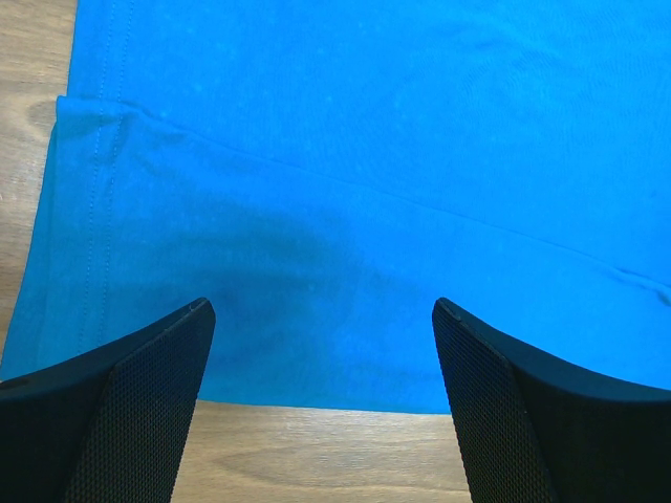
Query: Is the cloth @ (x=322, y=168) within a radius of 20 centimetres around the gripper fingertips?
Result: Yes
